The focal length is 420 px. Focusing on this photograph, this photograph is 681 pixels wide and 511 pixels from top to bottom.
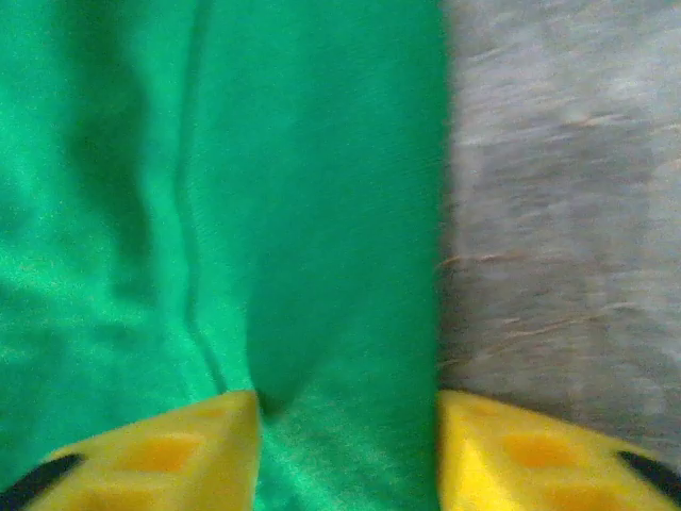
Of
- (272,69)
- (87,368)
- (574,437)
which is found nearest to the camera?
(574,437)

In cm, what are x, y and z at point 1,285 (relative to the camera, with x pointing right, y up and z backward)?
(-11.7, -1.1, -14.0)

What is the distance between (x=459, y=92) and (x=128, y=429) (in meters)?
0.09

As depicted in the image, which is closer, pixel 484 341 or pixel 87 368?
pixel 484 341

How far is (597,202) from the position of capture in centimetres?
7.3

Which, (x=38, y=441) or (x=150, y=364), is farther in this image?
(x=38, y=441)

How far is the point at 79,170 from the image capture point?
12.2 cm

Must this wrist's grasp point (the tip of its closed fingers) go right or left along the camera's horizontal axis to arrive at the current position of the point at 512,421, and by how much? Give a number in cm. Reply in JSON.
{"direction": "right", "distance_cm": 3.0}

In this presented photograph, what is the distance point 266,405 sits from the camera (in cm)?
10.2

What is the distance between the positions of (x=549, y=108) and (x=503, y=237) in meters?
0.02

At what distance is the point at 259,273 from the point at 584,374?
72 mm

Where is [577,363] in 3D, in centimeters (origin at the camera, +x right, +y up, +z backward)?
(4.4, -2.1, -7.8)

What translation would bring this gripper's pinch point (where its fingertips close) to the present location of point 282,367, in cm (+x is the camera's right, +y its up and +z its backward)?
(-1.5, 0.7, -0.6)

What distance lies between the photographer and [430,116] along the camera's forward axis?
0.269ft

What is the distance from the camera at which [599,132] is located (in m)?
0.07

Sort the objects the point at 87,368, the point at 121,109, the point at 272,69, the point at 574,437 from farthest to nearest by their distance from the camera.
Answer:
the point at 87,368
the point at 121,109
the point at 272,69
the point at 574,437

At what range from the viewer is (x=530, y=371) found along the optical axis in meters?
0.08

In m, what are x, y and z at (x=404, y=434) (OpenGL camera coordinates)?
(0.013, -0.039, -0.089)

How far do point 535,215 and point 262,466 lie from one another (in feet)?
0.29

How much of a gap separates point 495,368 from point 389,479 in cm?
3.4

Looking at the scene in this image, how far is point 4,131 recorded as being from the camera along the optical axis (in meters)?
0.13

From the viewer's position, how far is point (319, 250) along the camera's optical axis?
3.70 inches

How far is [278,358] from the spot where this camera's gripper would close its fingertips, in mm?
20

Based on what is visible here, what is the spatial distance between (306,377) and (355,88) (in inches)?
2.54

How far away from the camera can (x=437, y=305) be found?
88 millimetres

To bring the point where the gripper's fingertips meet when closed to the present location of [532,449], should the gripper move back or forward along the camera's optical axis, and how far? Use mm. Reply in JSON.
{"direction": "back", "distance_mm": 22}
